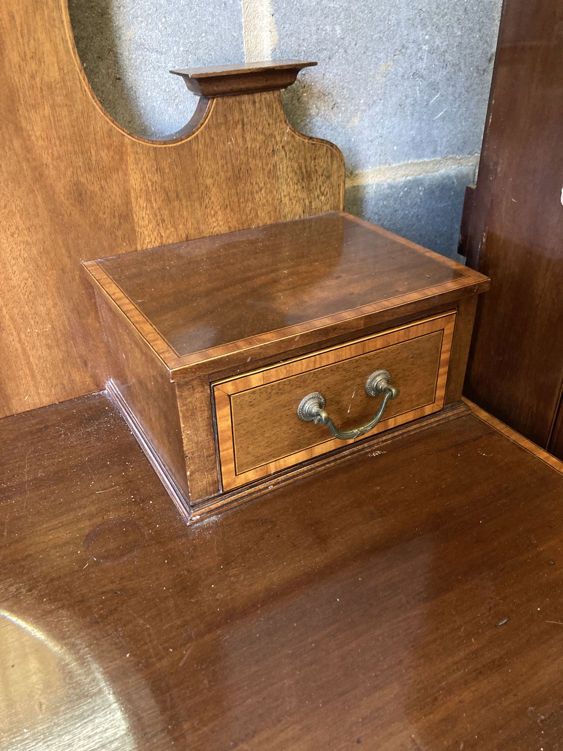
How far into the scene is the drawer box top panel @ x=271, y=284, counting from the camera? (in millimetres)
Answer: 670 millimetres.
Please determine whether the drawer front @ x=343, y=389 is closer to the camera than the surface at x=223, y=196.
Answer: Yes.
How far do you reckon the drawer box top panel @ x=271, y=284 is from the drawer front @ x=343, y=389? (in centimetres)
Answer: 9.5 centimetres.
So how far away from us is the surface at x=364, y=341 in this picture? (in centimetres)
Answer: 64.8 centimetres.
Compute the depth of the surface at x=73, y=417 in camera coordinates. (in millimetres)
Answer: 751 millimetres.
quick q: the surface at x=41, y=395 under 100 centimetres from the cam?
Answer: Yes.
